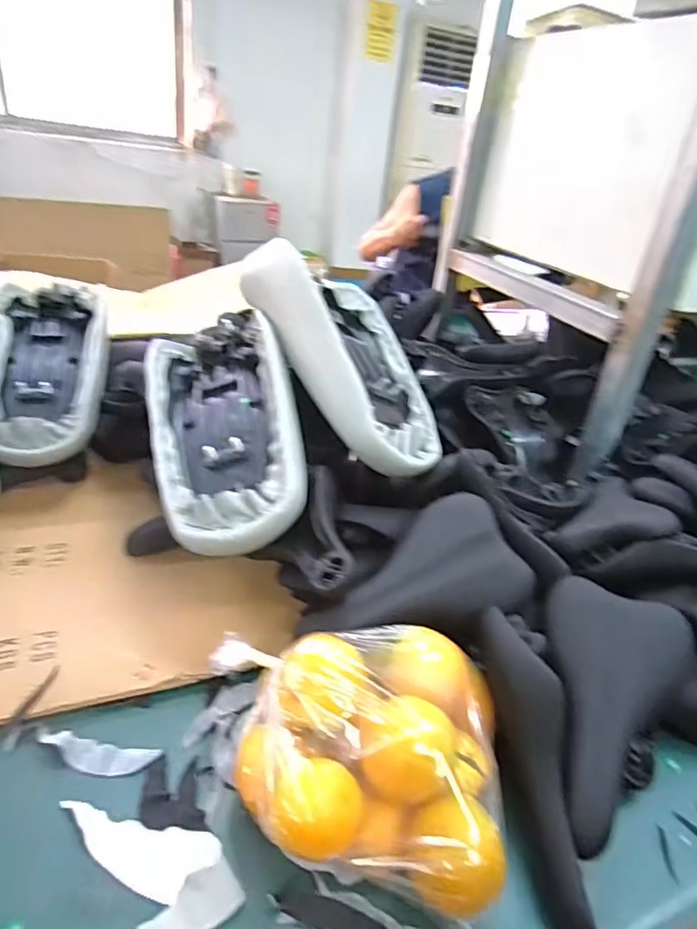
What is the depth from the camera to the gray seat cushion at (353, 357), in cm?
72.8
